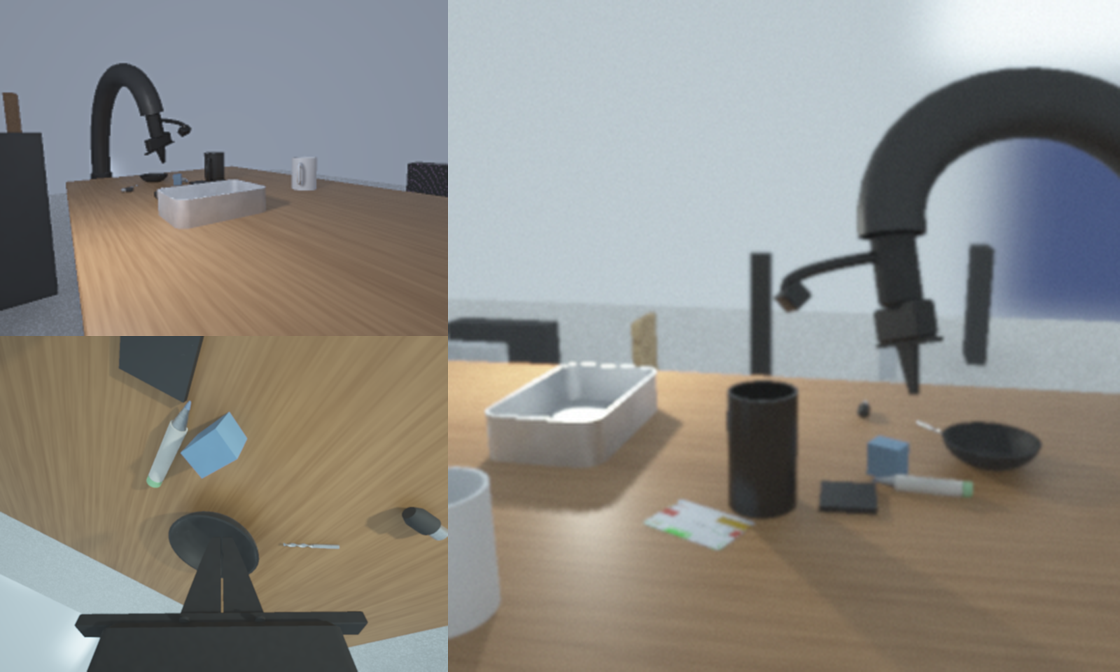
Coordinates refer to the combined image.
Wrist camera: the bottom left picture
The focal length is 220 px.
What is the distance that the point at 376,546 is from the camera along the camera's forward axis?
216 mm

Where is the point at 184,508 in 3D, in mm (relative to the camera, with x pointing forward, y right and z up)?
(258, -45, -5)

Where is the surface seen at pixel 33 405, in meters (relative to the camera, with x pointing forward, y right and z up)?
(0.224, -0.190, 0.099)

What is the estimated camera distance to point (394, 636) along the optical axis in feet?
0.99

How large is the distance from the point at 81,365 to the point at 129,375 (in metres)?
0.04

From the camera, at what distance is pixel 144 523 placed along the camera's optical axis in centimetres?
29.9

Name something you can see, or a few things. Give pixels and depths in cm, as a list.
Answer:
- bowl (200, 533): 27.1 cm
- marker (169, 447): 19.2 cm
- plug (424, 523): 16.9 cm
- tile (162, 361): 15.8 cm
- block (215, 446): 15.6 cm

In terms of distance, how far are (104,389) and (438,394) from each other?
0.786 ft

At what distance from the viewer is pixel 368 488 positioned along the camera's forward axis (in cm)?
18.1

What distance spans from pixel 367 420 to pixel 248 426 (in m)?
0.08

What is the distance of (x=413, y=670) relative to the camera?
1.81 m

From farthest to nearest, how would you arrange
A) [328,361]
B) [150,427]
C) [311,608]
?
[311,608] → [150,427] → [328,361]

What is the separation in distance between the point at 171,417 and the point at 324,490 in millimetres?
145

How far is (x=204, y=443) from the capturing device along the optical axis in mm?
157

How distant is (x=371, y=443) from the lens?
0.16 metres

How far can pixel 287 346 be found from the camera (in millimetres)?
139

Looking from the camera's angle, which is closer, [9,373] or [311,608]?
[9,373]

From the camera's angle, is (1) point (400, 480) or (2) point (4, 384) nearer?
(1) point (400, 480)
